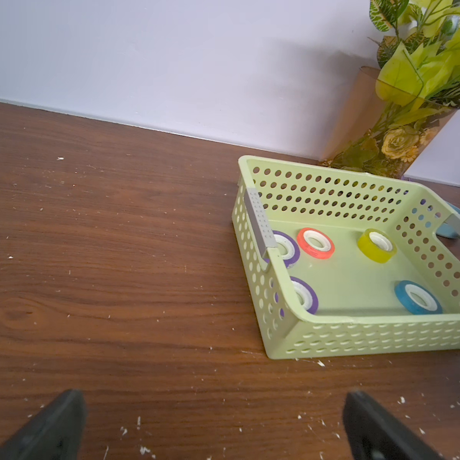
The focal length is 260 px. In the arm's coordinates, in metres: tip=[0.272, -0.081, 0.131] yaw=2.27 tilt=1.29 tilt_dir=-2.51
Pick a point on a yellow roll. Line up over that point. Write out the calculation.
Yellow roll: at (376, 245)
Spot straight below the gripper: (174, 458)
Error right in the image ≈ 0.258 m
Error up in the image ≈ 0.230 m
Image right, in the arm's axes = (cos(yaw), sin(yaw)) = (cos(2.27), sin(2.27)) = (-0.644, 0.765)
Image up, in the arm's axes = (-sin(yaw), cos(yaw)) = (-0.765, -0.644)
Move = error right × image right + error up × image up = 0.258 × (-0.644, 0.765) + 0.230 × (-0.765, -0.644) = (-0.342, 0.049) m
New position = tip + move = (0.272, -0.081) + (-0.342, 0.049) = (-0.070, -0.032) m
Distance to move = √((-0.342)² + 0.049²) = 0.345 m
Lined up to begin with (within 0.02 m)? 0.345 ≥ 0.02, so no
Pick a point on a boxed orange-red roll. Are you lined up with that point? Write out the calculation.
Boxed orange-red roll: at (316, 243)
Spot straight below the gripper: (174, 458)
Error right in the image ≈ 0.175 m
Error up in the image ≈ 0.234 m
Image right, in the arm's axes = (cos(yaw), sin(yaw)) = (cos(2.27), sin(2.27)) = (-0.644, 0.765)
Image up, in the arm's axes = (-sin(yaw), cos(yaw)) = (-0.765, -0.644)
Move = error right × image right + error up × image up = 0.175 × (-0.644, 0.765) + 0.234 × (-0.765, -0.644) = (-0.292, -0.017) m
New position = tip + move = (0.272, -0.081) + (-0.292, -0.017) = (-0.020, -0.098) m
Distance to move = √((-0.292)² + (-0.017)²) = 0.292 m
Lined up (within 0.02 m)? 0.292 ≥ 0.02, so no
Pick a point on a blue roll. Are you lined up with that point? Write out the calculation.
Blue roll: at (416, 296)
Spot straight below the gripper: (174, 458)
Error right in the image ≈ 0.301 m
Error up in the image ≈ 0.169 m
Image right, in the arm's axes = (cos(yaw), sin(yaw)) = (cos(2.27), sin(2.27)) = (-0.644, 0.765)
Image up, in the arm's axes = (-sin(yaw), cos(yaw)) = (-0.765, -0.644)
Move = error right × image right + error up × image up = 0.301 × (-0.644, 0.765) + 0.169 × (-0.765, -0.644) = (-0.323, 0.121) m
New position = tip + move = (0.272, -0.081) + (-0.323, 0.121) = (-0.051, 0.040) m
Distance to move = √((-0.323)² + 0.121²) = 0.345 m
Lined up (within 0.02 m)? 0.345 ≥ 0.02, so no
